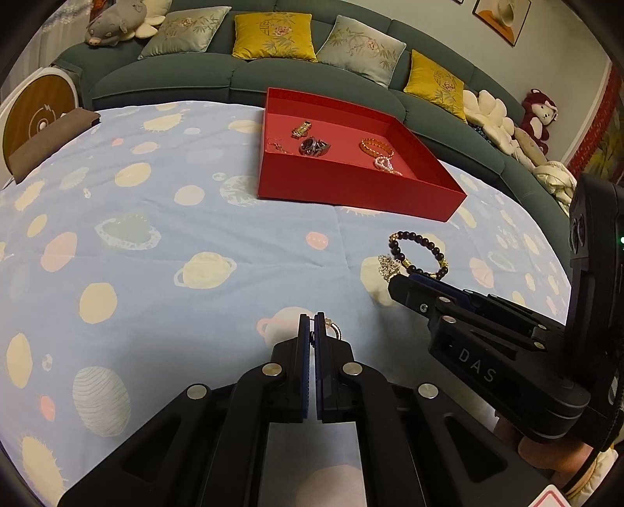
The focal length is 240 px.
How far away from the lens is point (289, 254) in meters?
0.187

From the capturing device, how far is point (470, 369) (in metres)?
0.077

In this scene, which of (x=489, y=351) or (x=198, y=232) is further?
(x=198, y=232)

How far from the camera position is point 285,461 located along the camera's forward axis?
100 millimetres

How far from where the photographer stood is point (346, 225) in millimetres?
224

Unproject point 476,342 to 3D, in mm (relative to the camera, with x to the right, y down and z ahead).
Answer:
(66, 32, 77)

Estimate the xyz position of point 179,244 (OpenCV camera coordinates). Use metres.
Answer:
(-0.103, -0.013, 0.165)

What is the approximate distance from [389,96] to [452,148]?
14.34 inches

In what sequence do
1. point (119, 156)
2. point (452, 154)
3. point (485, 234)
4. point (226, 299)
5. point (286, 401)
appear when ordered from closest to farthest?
1. point (286, 401)
2. point (226, 299)
3. point (119, 156)
4. point (485, 234)
5. point (452, 154)

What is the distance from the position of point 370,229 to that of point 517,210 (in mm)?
560

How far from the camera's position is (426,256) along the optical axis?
0.230 metres

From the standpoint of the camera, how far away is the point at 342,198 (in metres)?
0.230

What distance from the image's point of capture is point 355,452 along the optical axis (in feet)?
0.362

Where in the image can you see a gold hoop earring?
[336,330]

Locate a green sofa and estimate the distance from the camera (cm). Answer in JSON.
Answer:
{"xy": [233, 78], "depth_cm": 66.6}

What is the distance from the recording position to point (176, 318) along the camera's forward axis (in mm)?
133

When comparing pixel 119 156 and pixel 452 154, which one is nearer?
pixel 119 156

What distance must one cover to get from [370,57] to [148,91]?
3.420ft

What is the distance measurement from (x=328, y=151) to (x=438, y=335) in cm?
28.4

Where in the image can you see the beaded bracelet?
(413,234)
